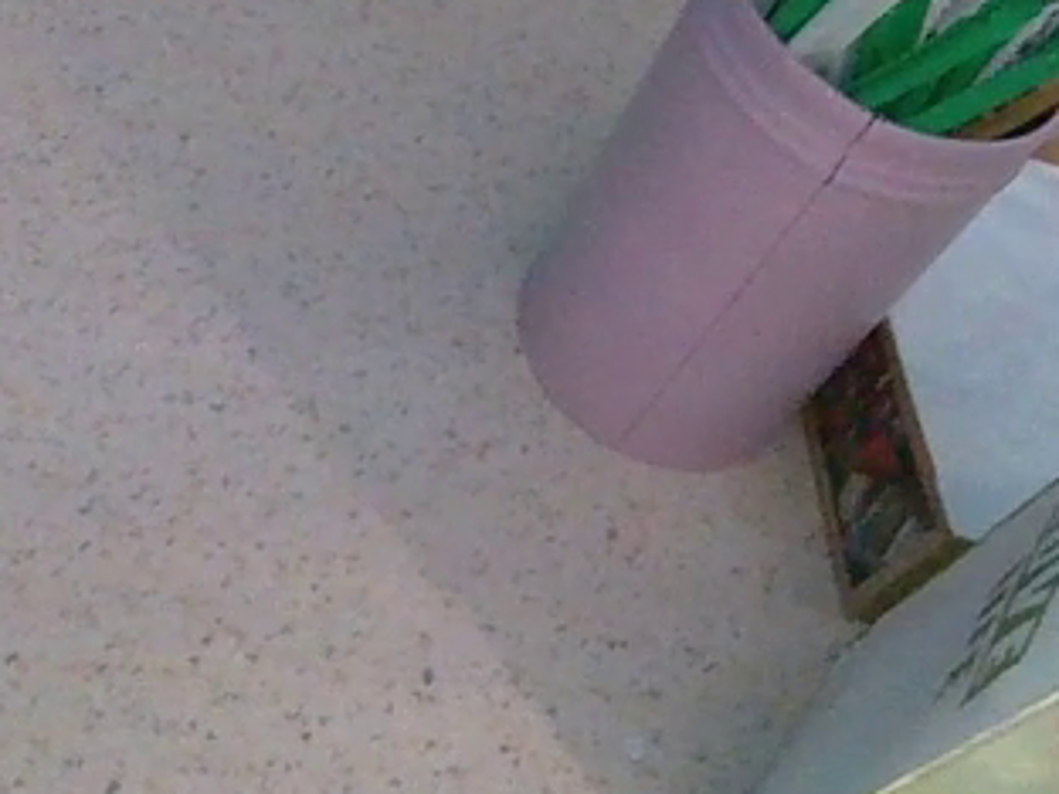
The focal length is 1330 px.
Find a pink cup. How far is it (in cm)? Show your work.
Position in the image: (748, 266)
Edges: (610, 139), (883, 311)
Apparent size = √((883 - 610)² + (311 - 139)²) = 323 px
True size ≈ 9.5 cm
Depth = focal length · true size / apparent size = 1330 · 9.5 / 323 = 39.1 cm
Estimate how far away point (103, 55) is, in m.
0.496
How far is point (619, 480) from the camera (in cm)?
43.9
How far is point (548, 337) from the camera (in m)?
0.446
